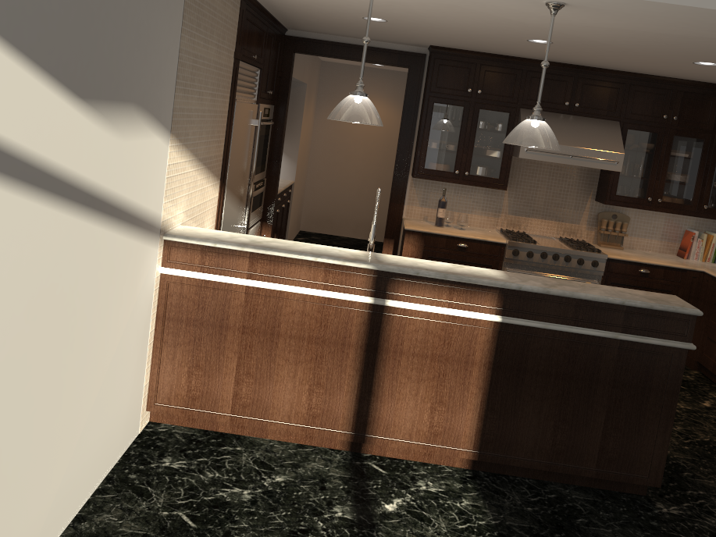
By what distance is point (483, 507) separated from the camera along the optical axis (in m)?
3.60

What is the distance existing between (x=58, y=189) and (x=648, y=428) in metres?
3.17

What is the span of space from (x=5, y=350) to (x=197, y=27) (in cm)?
213

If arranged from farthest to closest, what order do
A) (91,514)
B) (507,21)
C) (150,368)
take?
(507,21) > (150,368) > (91,514)

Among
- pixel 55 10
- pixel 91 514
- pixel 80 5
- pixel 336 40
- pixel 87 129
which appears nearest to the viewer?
pixel 55 10

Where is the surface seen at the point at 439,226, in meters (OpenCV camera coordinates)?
(0.78, -0.40, 6.56)

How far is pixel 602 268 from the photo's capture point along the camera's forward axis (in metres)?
6.30

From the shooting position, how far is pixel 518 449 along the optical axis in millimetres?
3856

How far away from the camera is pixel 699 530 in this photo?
12.1 ft

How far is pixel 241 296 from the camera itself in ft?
12.2

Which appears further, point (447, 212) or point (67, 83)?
point (447, 212)

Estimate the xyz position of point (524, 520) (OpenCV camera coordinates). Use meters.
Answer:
(0.82, 1.23, 3.54)

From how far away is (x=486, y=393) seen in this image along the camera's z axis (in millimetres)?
3795

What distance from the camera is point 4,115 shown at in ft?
6.28

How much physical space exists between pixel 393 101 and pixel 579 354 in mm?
7059

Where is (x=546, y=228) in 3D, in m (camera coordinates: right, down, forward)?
(1.88, -0.40, 6.90)

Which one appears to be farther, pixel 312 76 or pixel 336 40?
pixel 312 76

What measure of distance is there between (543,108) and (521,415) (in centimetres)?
352

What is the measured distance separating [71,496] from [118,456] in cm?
55

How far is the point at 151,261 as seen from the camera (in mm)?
3516

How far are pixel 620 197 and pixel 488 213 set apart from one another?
1.25m

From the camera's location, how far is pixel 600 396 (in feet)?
12.4

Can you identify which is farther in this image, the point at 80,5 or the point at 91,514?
the point at 91,514
